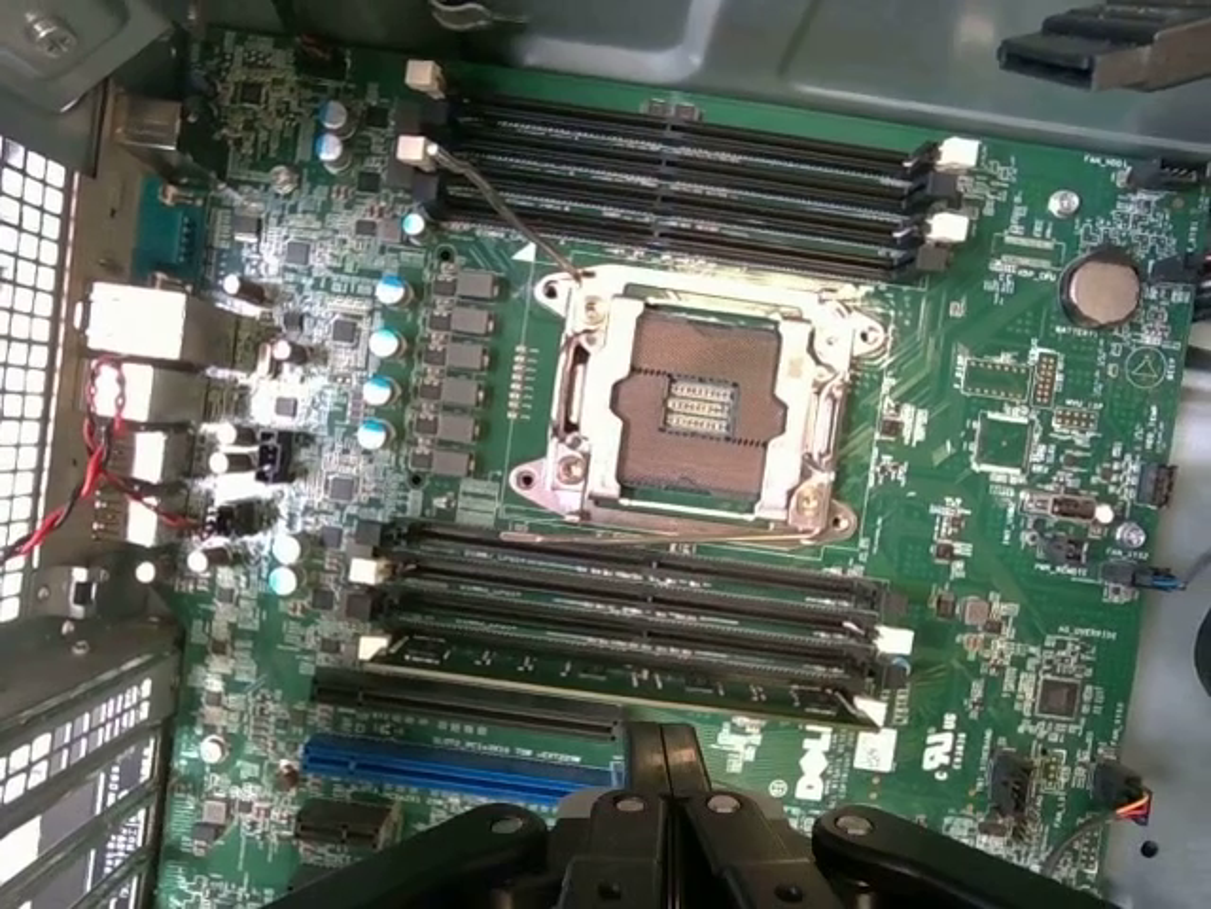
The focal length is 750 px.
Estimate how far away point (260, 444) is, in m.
0.21
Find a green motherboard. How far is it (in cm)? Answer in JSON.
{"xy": [990, 474], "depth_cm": 22.3}
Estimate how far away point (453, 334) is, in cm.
22.0
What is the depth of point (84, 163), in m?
0.18
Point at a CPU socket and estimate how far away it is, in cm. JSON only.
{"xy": [704, 383], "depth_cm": 22.2}
